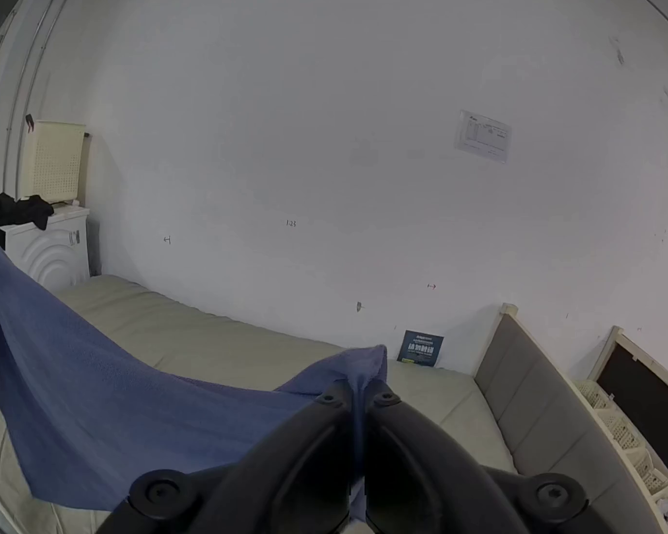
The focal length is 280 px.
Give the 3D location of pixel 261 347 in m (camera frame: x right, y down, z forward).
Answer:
(-0.290, 0.316, 1.038)

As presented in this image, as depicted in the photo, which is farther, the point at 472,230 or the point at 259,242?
the point at 259,242

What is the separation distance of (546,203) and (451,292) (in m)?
0.569

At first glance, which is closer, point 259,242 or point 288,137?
point 288,137

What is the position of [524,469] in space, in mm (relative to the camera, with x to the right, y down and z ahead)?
(506, 564, 492)

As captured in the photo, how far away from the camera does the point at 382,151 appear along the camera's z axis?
97.6 cm

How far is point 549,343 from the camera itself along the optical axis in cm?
103.7

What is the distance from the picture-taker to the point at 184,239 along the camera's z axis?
3.980ft

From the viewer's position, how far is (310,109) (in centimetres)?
97.7

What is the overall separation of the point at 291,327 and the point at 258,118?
91.8 centimetres

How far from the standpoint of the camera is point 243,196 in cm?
111.4

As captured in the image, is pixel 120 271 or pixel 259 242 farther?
pixel 120 271

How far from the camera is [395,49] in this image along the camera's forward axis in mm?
850

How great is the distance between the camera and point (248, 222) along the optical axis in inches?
44.78

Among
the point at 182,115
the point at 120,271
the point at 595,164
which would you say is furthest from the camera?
the point at 120,271

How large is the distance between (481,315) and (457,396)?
1.229 feet

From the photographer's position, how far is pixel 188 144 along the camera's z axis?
3.597 ft

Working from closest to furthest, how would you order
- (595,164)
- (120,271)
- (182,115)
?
(595,164), (182,115), (120,271)

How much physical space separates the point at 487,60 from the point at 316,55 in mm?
698

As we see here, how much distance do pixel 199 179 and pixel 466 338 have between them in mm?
1399

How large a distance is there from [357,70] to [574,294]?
138.2 cm

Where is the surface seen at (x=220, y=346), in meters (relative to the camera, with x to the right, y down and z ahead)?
(-0.440, 0.301, 0.982)

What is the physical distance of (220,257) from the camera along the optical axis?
3.941 ft
